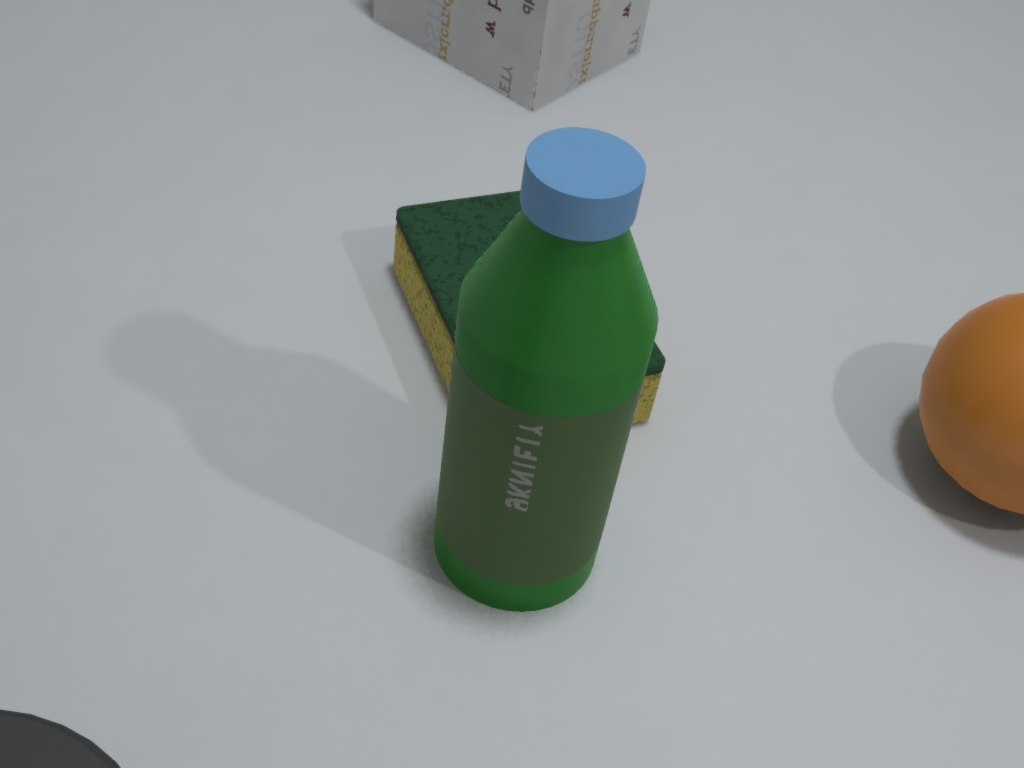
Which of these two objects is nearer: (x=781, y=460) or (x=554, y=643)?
(x=554, y=643)

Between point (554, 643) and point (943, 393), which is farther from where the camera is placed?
point (943, 393)

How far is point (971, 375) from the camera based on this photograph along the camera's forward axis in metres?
0.41

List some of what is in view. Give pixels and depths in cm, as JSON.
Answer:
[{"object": "bottle", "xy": [546, 377], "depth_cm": 30.8}]

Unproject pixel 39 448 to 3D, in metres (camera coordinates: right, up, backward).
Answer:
(-0.162, -0.022, -0.409)

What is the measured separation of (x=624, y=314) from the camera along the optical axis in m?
0.31

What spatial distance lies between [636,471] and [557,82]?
244mm

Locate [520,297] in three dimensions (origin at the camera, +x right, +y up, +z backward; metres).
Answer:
(0.002, 0.022, -0.304)

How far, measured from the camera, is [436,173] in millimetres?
546

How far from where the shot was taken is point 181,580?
37.9cm

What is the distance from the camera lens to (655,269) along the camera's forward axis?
0.52 metres

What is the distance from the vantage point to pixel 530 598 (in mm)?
380

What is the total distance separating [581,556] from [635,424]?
8.7 cm

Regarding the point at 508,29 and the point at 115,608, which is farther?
the point at 508,29

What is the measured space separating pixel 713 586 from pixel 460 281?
145 mm

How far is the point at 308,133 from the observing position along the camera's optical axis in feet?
1.83

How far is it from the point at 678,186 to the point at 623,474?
184 mm

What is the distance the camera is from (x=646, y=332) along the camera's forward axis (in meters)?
0.32
